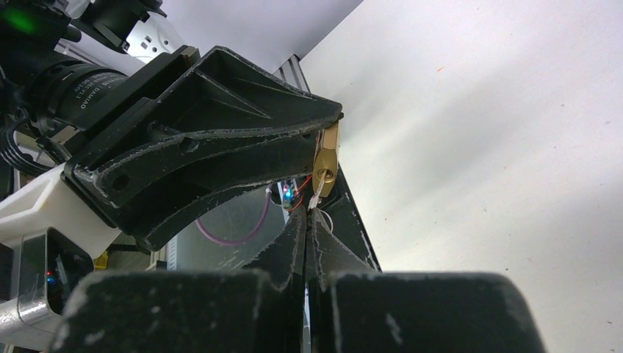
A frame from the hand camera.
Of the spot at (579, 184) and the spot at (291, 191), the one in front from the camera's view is the spot at (579, 184).
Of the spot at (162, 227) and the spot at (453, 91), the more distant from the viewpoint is the spot at (453, 91).
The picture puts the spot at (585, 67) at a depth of 0.340 m.
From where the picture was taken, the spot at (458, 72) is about 0.439 m away.
